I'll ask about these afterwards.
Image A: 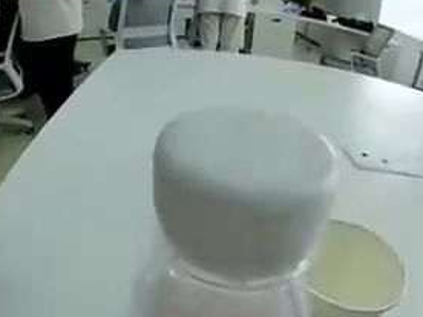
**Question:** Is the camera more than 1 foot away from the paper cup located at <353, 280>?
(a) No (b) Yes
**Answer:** a

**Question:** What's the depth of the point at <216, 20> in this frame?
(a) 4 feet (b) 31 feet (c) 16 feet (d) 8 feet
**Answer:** d

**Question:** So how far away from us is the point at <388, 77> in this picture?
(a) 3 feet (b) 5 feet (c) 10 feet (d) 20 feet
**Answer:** c

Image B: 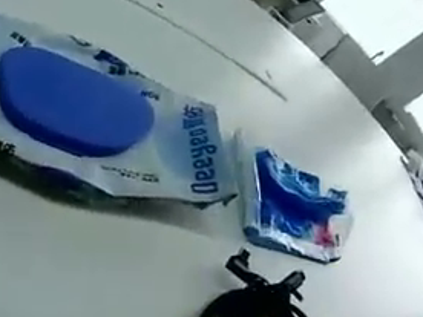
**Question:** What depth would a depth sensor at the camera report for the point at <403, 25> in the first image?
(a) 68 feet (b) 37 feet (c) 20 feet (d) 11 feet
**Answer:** d

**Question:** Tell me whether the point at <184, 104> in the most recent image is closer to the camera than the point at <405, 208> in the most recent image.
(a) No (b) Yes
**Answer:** b

